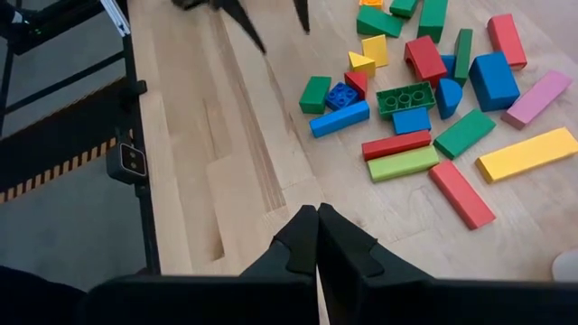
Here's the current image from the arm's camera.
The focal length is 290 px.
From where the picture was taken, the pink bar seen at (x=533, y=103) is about 31.9cm away.
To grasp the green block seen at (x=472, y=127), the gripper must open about 3.1cm.
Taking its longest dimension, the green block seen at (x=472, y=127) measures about 6.4cm.
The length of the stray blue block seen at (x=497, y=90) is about 6.6cm.
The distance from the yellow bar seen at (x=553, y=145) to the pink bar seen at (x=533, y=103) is 5.2cm.
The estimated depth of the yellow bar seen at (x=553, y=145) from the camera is 29.8cm.
